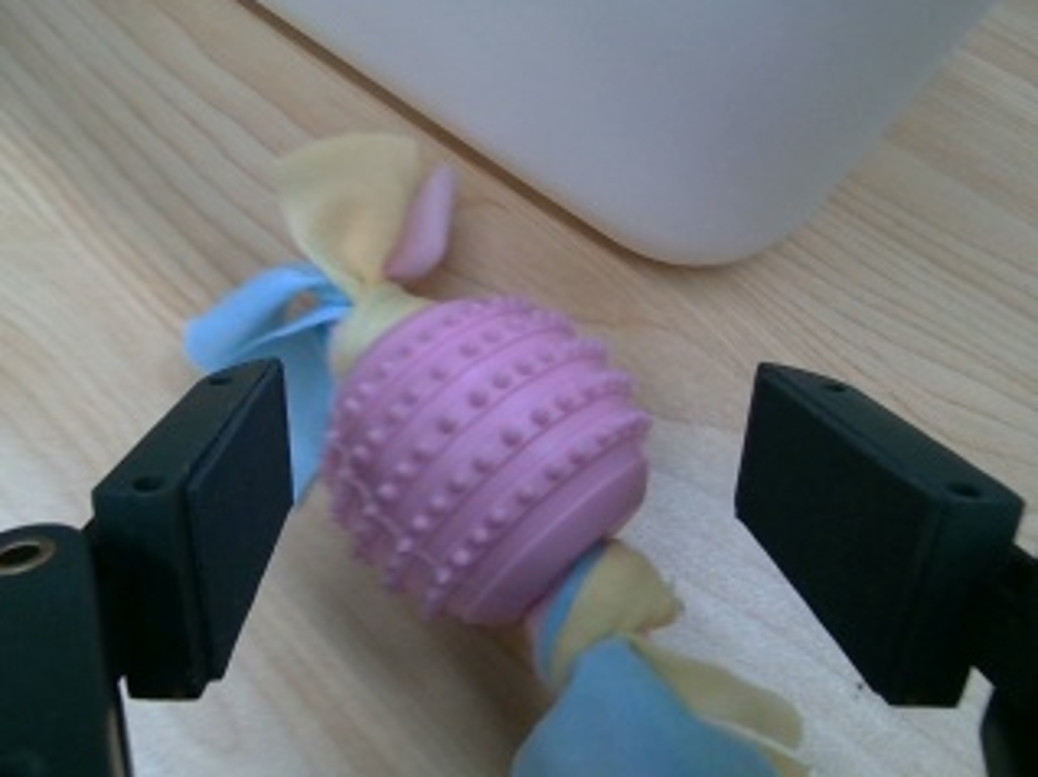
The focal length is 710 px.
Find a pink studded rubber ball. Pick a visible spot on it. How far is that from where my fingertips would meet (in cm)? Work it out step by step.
Where the fingertips would meet: pixel (512, 426), depth ≈ 11.2 cm
Pink studded rubber ball: pixel (484, 465), depth ≈ 10.5 cm
Ahead = object depth - fingertip depth = 10.5 - 11.2 = -0.7 cm
Right of the fingertips ≈ -0.5 cm
Down from the fingertips ≈ 0.5 cm
Total distance = sqrt(ahead^2 + right^2 + down^2) = sqrt((-0.7)^2 + (-0.5)^2 + 0.5^2) = 1.0 cm
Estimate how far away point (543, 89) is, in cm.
15.1
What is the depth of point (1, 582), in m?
0.061
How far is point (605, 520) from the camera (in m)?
0.106
